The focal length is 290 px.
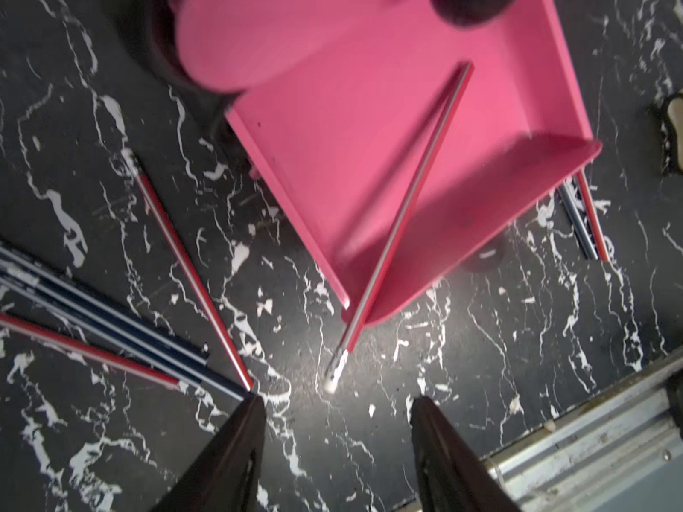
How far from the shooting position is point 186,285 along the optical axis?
216 mm

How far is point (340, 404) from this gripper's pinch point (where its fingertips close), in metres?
0.161

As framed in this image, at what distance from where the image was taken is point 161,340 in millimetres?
211

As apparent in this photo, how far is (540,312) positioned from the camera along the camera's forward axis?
0.272 meters

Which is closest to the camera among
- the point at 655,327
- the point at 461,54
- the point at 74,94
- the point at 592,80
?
the point at 461,54

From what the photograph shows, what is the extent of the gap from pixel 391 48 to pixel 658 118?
315 mm

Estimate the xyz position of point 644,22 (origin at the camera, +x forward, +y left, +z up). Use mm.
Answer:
(273, -292, 210)

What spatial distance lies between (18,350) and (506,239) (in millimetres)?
387

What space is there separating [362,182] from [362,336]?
12.9 centimetres

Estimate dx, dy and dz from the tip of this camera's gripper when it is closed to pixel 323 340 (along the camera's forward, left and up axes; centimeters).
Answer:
(14.0, 1.5, -1.6)

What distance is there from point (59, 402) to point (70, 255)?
10.0cm

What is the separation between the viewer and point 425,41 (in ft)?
0.515

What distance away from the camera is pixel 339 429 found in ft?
0.799

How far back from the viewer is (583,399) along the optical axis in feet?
0.941

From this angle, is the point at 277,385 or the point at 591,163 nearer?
the point at 277,385

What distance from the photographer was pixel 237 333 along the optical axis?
0.737 feet

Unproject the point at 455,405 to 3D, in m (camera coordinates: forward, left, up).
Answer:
(0.262, -0.103, -0.126)

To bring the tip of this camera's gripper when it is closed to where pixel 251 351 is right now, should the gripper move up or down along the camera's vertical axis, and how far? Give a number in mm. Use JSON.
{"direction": "down", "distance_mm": 22}

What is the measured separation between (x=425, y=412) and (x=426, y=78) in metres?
0.159

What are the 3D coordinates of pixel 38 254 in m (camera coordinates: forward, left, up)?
(0.198, 0.211, 0.001)

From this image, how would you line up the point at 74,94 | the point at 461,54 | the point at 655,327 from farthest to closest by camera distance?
the point at 655,327 > the point at 74,94 > the point at 461,54

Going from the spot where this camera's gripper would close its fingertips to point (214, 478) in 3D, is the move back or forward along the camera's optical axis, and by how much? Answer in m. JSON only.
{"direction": "back", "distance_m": 0.038}

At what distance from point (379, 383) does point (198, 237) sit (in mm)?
184

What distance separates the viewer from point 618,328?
0.949ft

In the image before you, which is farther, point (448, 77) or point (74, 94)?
point (74, 94)

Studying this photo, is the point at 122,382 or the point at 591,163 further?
the point at 591,163

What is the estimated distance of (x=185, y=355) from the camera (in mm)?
216
